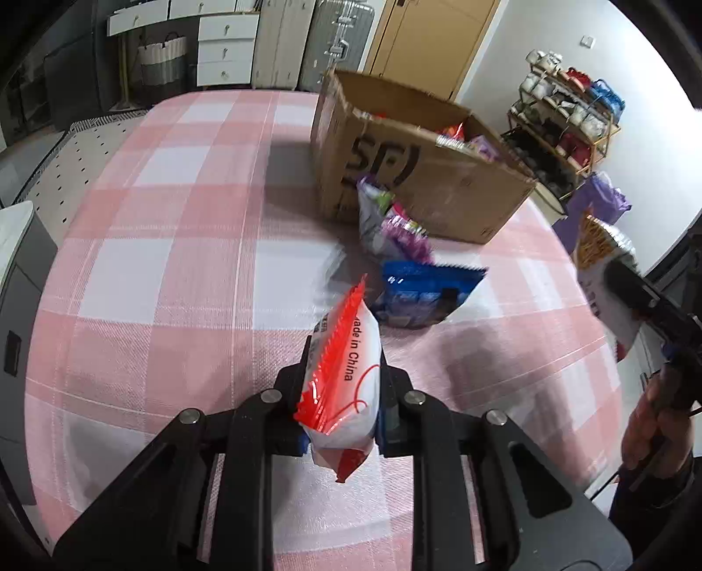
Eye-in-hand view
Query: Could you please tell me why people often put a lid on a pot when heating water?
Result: A lid keeps heat in, so the water boils sooner.
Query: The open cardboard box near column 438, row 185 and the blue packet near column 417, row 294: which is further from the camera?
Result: The open cardboard box
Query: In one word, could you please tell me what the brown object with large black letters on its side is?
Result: Box
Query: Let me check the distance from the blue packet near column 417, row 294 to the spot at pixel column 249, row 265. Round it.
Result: ~15 cm
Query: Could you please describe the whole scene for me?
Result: A black gripper holds a white and red packet over a table with a pink and white checked cloth. Two more shiny packets lie beside an open cardboard box, and a second gripper on the right holds another packet. Behind the table are a door, drawers, a suitcase and a rack of shoes.
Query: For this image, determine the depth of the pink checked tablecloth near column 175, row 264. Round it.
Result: ~21 cm
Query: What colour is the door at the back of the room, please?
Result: Light brown
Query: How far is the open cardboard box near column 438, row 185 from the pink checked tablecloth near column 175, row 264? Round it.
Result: ~26 cm
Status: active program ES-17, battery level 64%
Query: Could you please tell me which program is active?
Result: The active program is ES-17.
